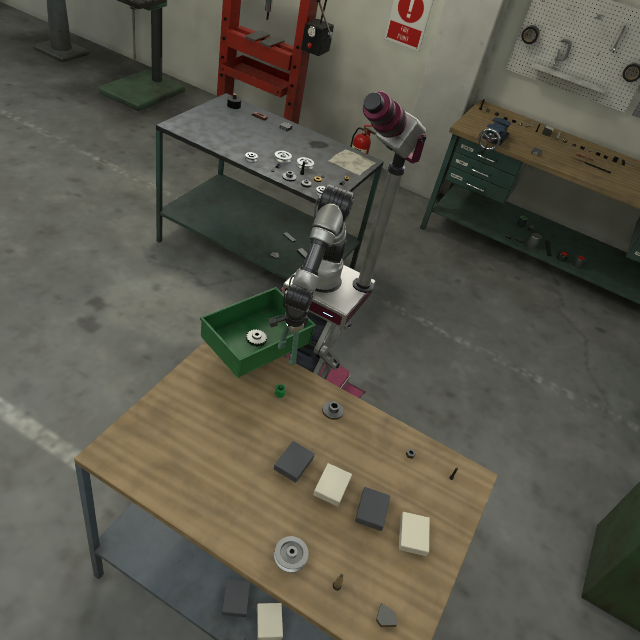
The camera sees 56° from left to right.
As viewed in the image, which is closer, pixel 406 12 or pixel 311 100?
pixel 406 12

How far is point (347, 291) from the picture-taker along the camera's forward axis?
8.124 ft

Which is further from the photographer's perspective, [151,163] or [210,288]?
[151,163]

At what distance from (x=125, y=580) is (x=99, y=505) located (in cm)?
37.3

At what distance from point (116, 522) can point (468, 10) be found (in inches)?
156.25

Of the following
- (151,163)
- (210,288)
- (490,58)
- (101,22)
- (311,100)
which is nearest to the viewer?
(210,288)

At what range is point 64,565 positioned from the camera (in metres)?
2.496

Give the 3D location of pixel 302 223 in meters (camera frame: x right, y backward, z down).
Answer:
(-0.120, -4.168, -0.663)

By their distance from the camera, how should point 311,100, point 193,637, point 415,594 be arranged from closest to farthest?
point 415,594, point 193,637, point 311,100

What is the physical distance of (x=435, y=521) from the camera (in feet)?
6.503

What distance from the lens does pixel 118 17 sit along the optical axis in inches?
237.92

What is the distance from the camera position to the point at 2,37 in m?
6.062

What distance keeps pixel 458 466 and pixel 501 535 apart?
40.86 inches

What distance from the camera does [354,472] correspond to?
206.4 centimetres

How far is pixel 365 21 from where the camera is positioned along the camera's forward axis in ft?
15.943

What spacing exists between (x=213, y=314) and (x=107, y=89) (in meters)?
4.159

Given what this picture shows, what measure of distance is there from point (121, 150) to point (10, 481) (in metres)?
3.045

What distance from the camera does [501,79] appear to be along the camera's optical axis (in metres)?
4.589

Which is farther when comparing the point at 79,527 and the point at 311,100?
the point at 311,100

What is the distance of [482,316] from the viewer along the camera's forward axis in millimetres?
4179

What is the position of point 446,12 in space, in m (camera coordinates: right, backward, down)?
(0.906, -4.340, -2.201)

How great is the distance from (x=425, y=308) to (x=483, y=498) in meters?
2.171

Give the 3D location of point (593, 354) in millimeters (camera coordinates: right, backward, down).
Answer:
(1847, -4094, 233)
